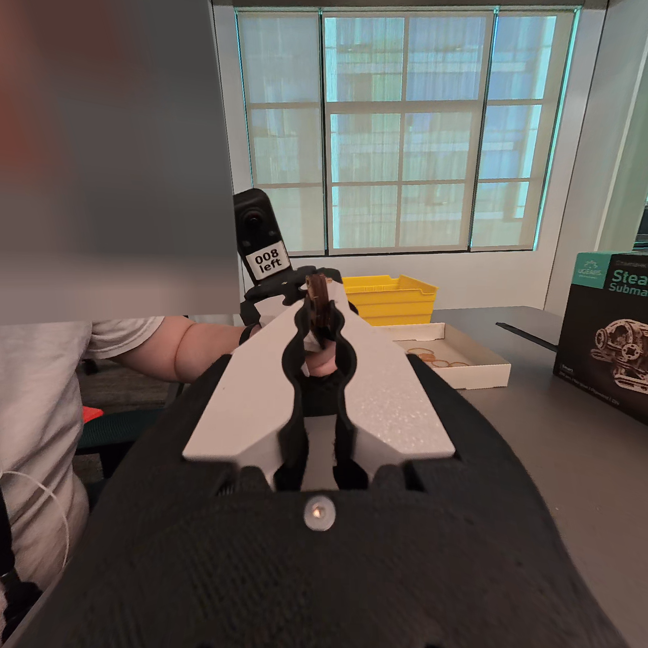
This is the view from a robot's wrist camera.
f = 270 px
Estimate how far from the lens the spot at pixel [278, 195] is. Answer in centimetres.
274.7 centimetres
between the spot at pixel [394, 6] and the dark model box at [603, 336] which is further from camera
the spot at pixel [394, 6]
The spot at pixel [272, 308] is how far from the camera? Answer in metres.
0.199 metres
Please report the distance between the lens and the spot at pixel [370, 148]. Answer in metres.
2.644 metres
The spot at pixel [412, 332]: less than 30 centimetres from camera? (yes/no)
no
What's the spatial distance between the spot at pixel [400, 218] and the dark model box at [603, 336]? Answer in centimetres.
278.1 centimetres
